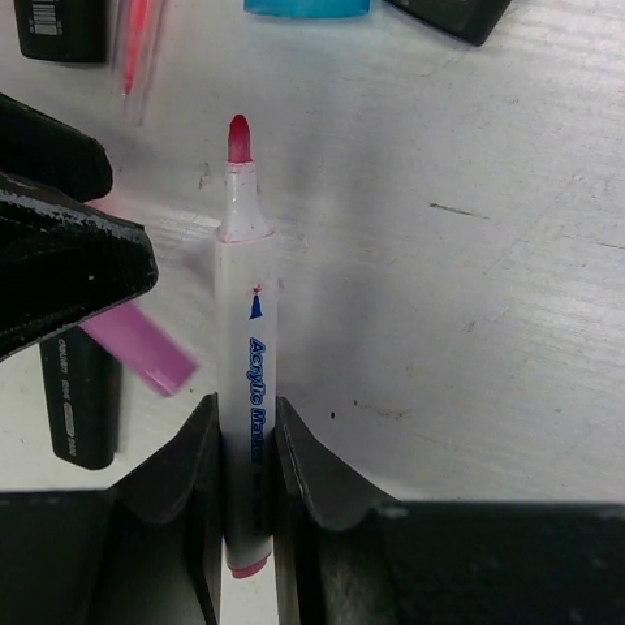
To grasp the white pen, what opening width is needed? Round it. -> That'd be about 1 centimetre.
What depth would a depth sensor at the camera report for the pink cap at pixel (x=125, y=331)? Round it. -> Looks like 13 centimetres.
